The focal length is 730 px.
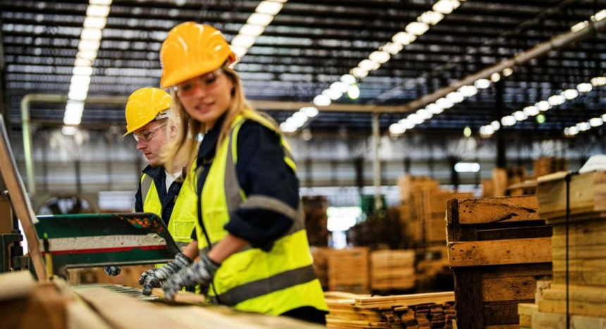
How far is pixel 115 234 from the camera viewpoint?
3770 millimetres

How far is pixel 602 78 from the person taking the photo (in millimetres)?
22844

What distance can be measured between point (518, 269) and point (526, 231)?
28 cm

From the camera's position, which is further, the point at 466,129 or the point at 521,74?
the point at 466,129

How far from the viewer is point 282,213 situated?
278 centimetres

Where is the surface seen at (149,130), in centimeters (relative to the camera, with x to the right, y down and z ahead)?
(-104, -23, 497)

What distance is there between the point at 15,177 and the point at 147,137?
1542 mm

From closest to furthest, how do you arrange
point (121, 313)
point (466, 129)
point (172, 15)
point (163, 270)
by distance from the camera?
1. point (121, 313)
2. point (163, 270)
3. point (172, 15)
4. point (466, 129)

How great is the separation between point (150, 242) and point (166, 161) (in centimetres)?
62

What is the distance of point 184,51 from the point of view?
311cm

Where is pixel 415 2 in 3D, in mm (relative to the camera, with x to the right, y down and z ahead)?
(2574, -3704, 16781)

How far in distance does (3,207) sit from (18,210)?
222 centimetres

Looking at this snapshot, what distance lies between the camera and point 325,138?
1309 inches

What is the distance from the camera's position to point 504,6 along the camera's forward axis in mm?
17406

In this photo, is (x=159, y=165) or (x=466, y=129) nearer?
(x=159, y=165)

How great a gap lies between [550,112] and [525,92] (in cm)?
363

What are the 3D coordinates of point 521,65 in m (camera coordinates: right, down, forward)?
(5.56, -2.53, 18.69)

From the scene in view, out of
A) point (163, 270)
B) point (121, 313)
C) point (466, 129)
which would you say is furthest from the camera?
point (466, 129)

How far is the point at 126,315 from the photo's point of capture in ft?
7.00

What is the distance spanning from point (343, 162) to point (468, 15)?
1617cm

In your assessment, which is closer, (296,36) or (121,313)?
(121,313)

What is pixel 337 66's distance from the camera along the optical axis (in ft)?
70.1

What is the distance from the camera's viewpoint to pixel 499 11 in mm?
17406
